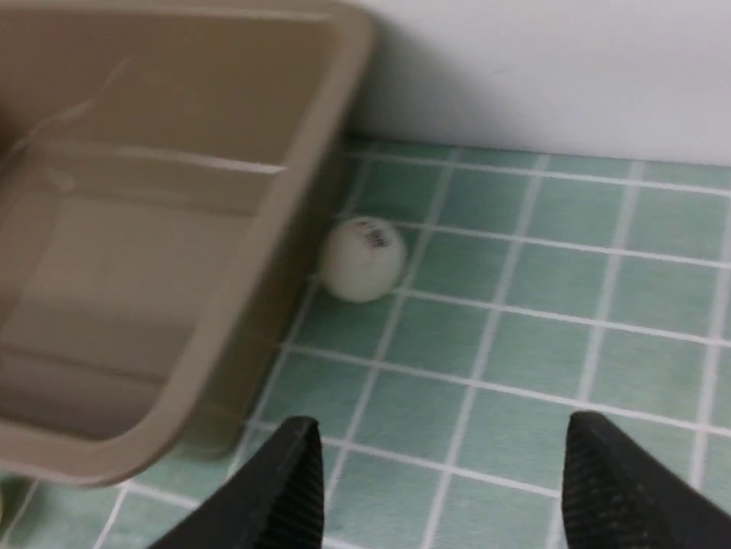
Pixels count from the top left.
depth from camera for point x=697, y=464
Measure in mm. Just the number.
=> 262
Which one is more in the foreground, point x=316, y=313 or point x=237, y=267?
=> point x=237, y=267
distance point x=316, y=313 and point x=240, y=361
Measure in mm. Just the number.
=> 70
